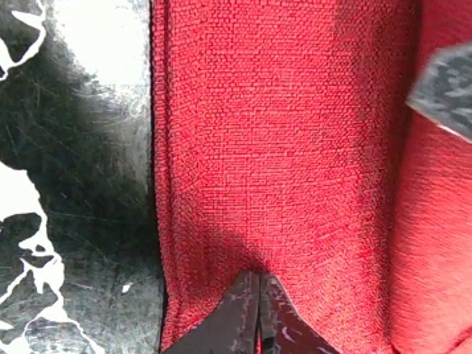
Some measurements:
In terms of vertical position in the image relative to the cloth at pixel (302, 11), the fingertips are further down.
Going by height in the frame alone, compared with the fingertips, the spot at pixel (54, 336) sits lower.
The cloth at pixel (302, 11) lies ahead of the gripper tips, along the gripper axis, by 3.4cm.
